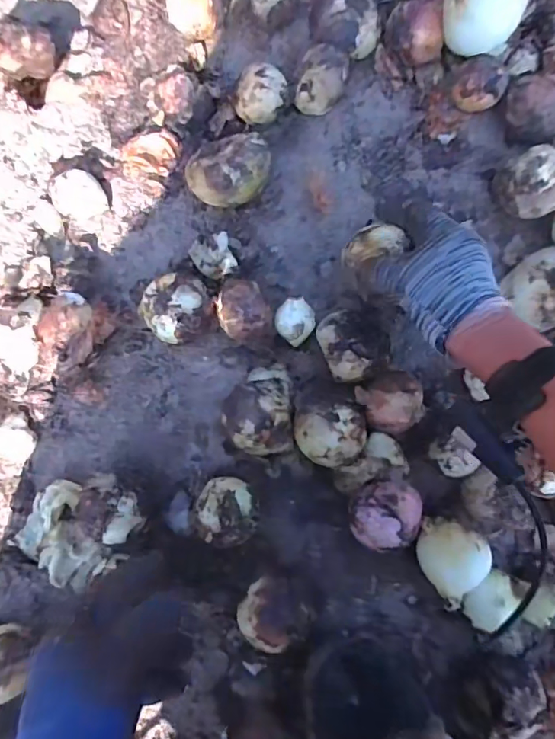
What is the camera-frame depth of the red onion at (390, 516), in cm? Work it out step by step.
Opposite edges: (349, 516), (422, 516)
True span parallel to the image plane ≈ 6.6 cm
Span in pixels = 422 - 349 = 73 px
Focal length ≈ 480 px
Depth = focal length × true span / span in pixels = 480 × 6.6 / 73 = 43.4 cm
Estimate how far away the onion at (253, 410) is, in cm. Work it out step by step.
Opposite edges: (260, 367), (260, 456)
True span parallel to the image plane ≈ 8.1 cm
Span in pixels = 456 - 367 = 89 px
Depth = focal length × true span / span in pixels = 480 × 8.1 / 89 = 43.7 cm
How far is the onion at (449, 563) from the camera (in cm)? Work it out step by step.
Opposite edges: (453, 521), (453, 610)
True span parallel to the image plane ≈ 8.1 cm
Span in pixels = 610 - 521 = 89 px
Depth = focal length × true span / span in pixels = 480 × 8.1 / 89 = 43.7 cm
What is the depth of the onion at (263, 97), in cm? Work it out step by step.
Opposite edges: (260, 62), (260, 124)
True span parallel to the image plane ≈ 6.1 cm
Span in pixels = 124 - 62 = 62 px
Depth = focal length × true span / span in pixels = 480 × 6.1 / 62 = 47.2 cm
